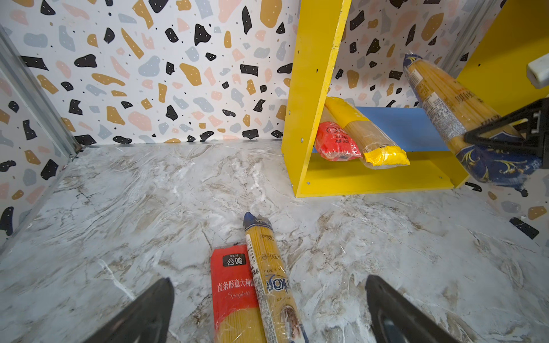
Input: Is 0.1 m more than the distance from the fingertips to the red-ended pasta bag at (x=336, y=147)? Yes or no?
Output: no
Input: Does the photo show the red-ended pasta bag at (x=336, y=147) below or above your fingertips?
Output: above
